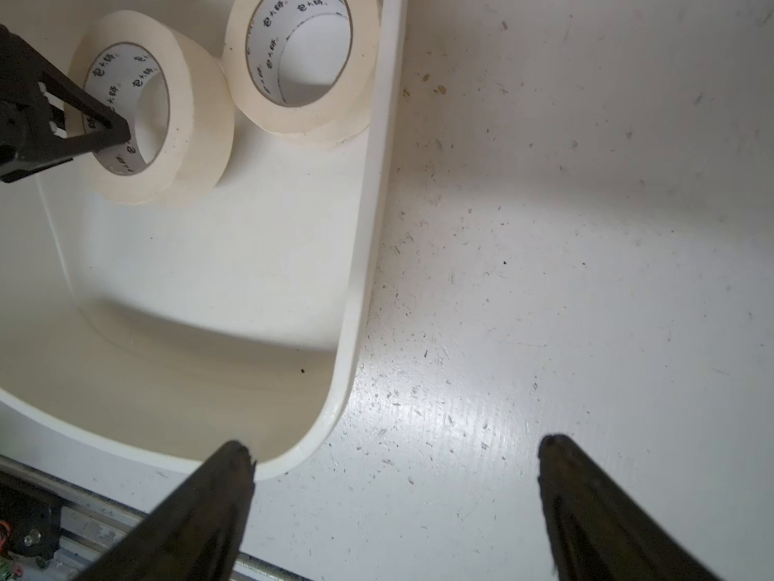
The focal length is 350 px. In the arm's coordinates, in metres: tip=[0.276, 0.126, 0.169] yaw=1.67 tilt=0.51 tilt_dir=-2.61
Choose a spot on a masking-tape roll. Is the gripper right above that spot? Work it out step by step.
Masking-tape roll: pixel (128, 53)
Spot straight below the gripper: (445, 340)
Error right in the image ≈ -0.224 m
Error up in the image ≈ 0.191 m
Image right, in the arm's axes = (cos(yaw), sin(yaw)) = (cos(1.67), sin(1.67)) = (-0.099, 0.995)
Image up, in the arm's axes = (-sin(yaw), cos(yaw)) = (-0.995, -0.099)
Move = error right · image right + error up · image up = -0.224 · (-0.099, 0.995) + 0.191 · (-0.995, -0.099) = (-0.168, -0.242) m
Target = tip + move = (0.276, 0.126) + (-0.168, -0.242) = (0.108, -0.116) m
Distance to move = √((-0.168)² + (-0.242)²) = 0.295 m
Lined up (within 0.02 m)? 0.295 ≥ 0.02, so no
